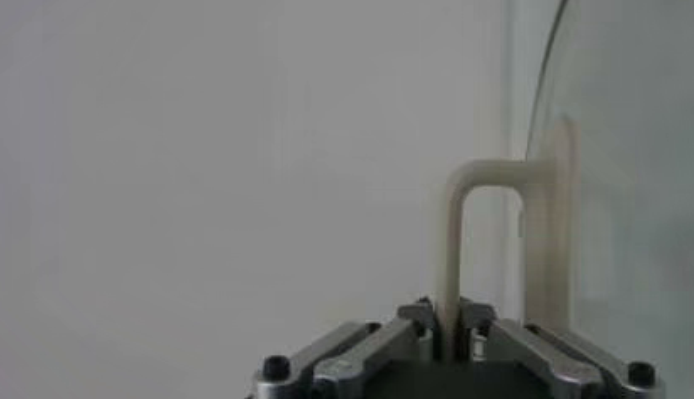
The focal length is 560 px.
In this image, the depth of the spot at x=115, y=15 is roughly 54.5 centimeters.
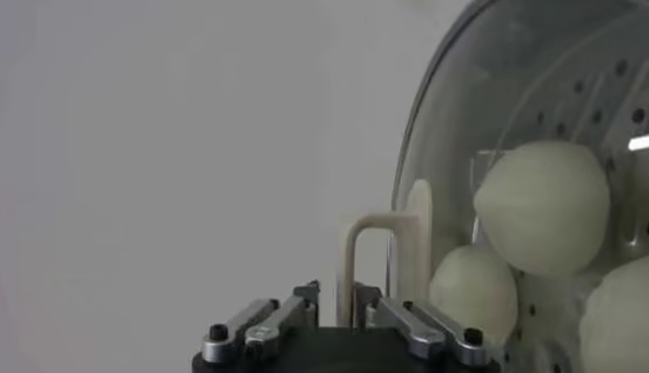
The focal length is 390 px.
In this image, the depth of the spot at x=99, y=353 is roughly 47.4 centimeters.
